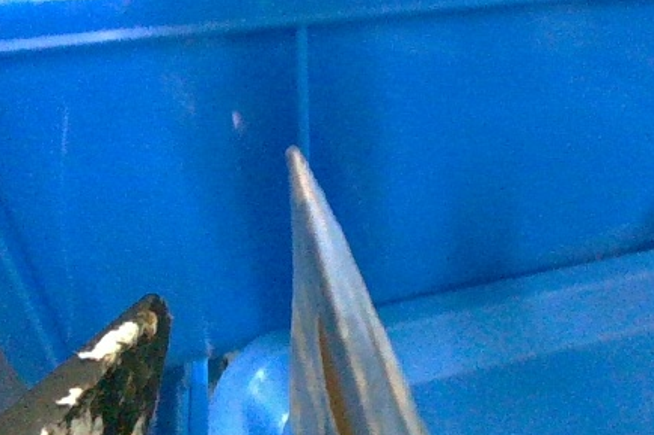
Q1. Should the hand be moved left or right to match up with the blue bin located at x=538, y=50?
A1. right

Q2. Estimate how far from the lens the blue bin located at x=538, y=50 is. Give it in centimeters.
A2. 21.1 cm

